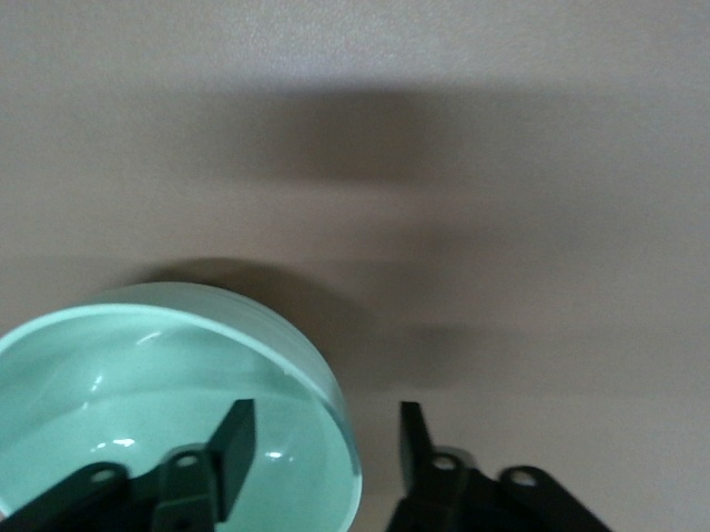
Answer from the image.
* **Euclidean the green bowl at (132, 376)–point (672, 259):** 219 millimetres.
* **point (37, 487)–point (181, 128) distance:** 136 millimetres.
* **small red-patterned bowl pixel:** Small red-patterned bowl not visible.
